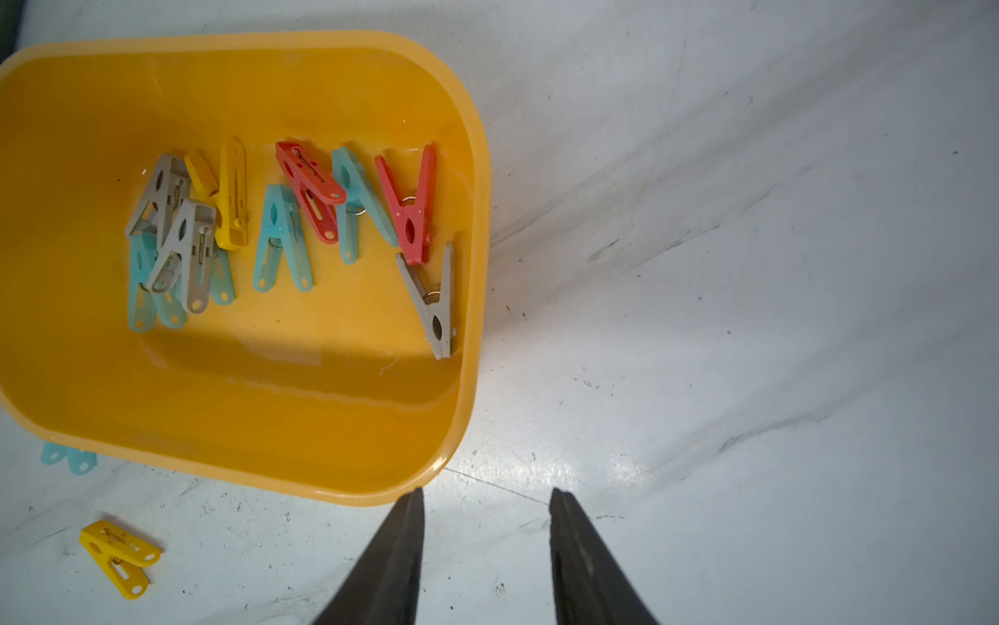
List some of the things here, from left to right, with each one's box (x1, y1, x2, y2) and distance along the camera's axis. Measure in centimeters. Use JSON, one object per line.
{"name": "yellow clothespin", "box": [80, 521, 161, 600], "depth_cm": 23.1}
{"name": "gray clothespin", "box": [125, 154, 190, 247], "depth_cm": 19.3}
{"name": "light blue clothespin", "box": [129, 230, 186, 332], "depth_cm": 21.4}
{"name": "gray clothespin", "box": [146, 198, 216, 314], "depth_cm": 18.9}
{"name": "yellow clothespin", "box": [184, 152, 219, 206], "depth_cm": 19.6}
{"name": "light blue clothespin", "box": [210, 244, 235, 305], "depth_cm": 20.8}
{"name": "yellow clothespin", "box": [215, 137, 248, 250], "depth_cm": 19.6}
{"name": "light blue clothespin", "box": [253, 185, 313, 292], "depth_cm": 19.4}
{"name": "red clothespin", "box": [276, 141, 347, 244], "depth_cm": 18.3}
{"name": "light blue clothespin", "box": [332, 146, 399, 264], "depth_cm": 18.8}
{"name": "red clothespin", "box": [375, 144, 436, 265], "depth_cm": 18.1}
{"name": "gray clothespin", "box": [396, 242, 453, 360], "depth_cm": 18.4}

